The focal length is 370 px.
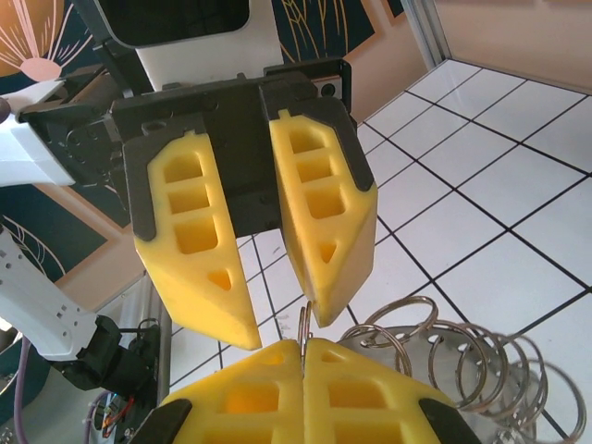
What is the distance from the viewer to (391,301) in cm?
42.7

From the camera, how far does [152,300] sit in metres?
0.74

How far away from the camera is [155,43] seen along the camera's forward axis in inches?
4.81

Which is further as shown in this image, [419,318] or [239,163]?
[419,318]

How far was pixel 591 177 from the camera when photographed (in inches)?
15.23

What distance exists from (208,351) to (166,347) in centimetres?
10.3

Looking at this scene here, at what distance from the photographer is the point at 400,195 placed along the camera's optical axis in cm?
53.3

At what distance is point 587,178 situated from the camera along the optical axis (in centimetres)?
38.8

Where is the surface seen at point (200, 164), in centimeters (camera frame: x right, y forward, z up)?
(-2.9, 11.3, 1.9)

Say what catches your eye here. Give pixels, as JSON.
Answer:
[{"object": "keyring", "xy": [444, 371]}]

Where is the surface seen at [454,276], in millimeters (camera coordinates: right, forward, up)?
(176, 402, -56)

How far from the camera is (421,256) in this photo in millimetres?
444

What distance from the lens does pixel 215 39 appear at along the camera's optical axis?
12.9 centimetres

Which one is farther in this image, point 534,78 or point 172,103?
point 534,78

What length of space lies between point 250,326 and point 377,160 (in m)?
0.57

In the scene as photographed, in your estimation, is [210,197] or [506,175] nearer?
[210,197]

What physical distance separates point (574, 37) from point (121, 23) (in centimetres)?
55.3

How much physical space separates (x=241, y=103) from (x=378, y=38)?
0.69 meters
